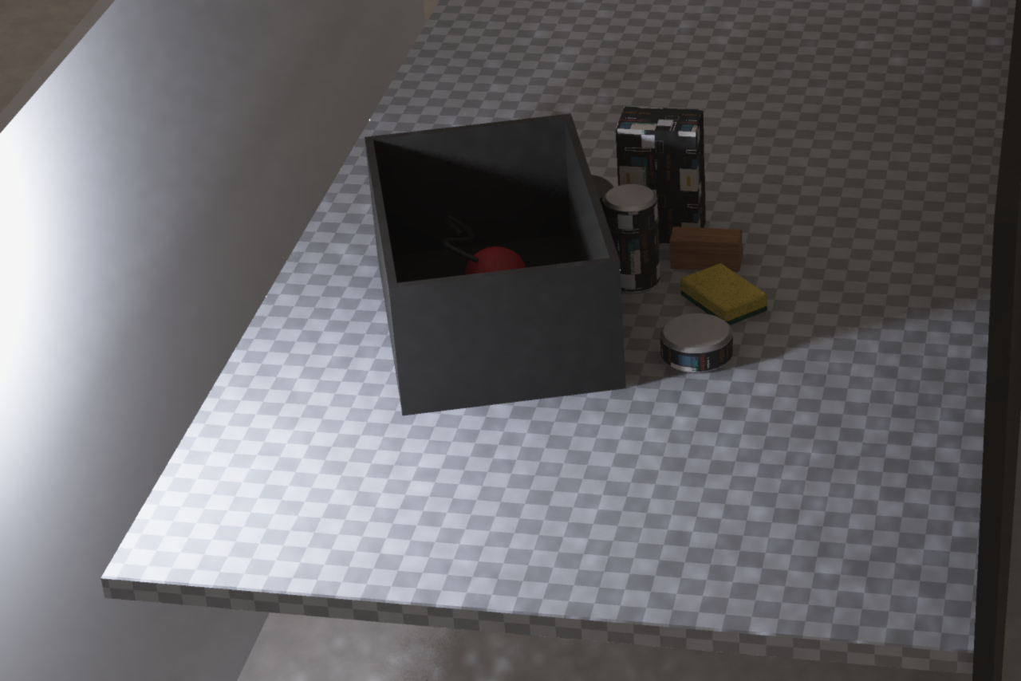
- Let me know the depth of the box located at (665, 162).
A) 5.7 ft
B) 9.8 ft
- B) 9.8 ft
- Need depth of the block located at (705, 248) from the camera.
A) 9.7 ft
B) 2.3 ft
C) 4.8 ft
D) 19.8 ft
- A) 9.7 ft
- The can located at (696, 343) is how far from the camera?
A) 9.1 ft
B) 14.2 ft
- A) 9.1 ft
- The sponge located at (723, 294) is how far from the camera?
A) 18.3 ft
B) 9.5 ft
- B) 9.5 ft
